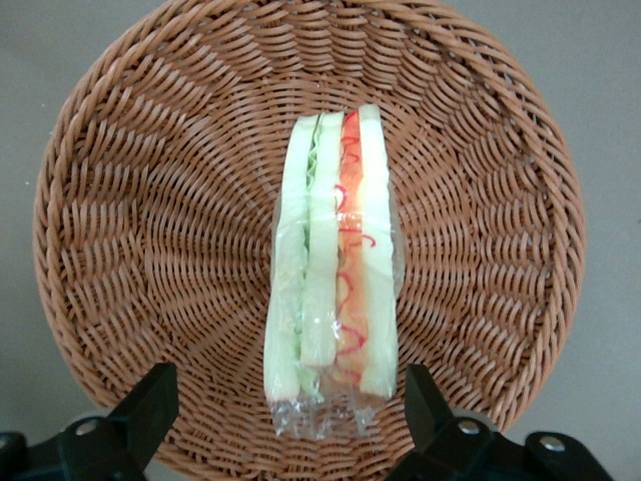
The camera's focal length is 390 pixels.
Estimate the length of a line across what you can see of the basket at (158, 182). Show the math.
Physical size ≈ 29.0 cm
Opposite edges: (34, 239), (584, 239)
Apparent size = 584 - 34 = 550 px
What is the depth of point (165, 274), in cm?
25.5
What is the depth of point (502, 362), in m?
0.221
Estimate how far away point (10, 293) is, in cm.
27.6
